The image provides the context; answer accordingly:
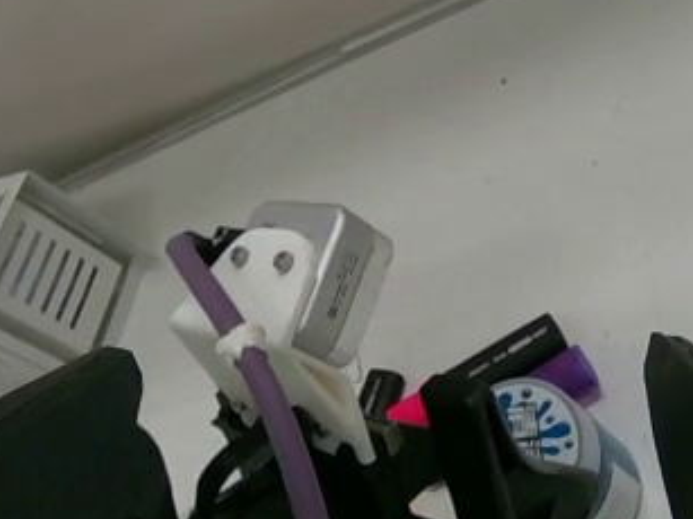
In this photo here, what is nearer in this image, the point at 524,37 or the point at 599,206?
the point at 599,206

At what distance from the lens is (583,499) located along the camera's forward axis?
32.7cm

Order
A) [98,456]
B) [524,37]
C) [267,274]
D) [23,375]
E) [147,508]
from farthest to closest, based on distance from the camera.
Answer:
1. [23,375]
2. [524,37]
3. [267,274]
4. [147,508]
5. [98,456]

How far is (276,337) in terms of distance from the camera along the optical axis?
0.24 metres

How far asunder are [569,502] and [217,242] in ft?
0.52

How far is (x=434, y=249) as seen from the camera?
1.788 feet

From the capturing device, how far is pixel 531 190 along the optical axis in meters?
0.52

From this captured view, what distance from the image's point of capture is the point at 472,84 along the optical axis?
1.955 ft

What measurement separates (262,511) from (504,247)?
0.28 m

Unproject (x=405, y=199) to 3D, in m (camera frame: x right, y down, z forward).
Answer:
(0.039, -0.039, 0.581)

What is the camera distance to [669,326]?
42.9cm

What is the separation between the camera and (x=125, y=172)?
2.641ft

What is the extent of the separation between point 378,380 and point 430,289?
0.07m

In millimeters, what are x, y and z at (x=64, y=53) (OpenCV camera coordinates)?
(-237, -174, 770)

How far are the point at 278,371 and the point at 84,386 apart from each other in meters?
0.12

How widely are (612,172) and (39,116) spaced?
570 millimetres

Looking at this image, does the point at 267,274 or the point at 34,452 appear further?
the point at 267,274

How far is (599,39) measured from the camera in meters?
0.55

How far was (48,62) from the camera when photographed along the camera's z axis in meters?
0.78

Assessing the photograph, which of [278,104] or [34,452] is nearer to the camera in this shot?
[34,452]

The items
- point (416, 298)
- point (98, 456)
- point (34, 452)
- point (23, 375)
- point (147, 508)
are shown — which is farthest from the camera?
point (23, 375)

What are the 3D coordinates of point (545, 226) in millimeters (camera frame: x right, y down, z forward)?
(114, -19, 504)

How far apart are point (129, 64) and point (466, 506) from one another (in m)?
0.60
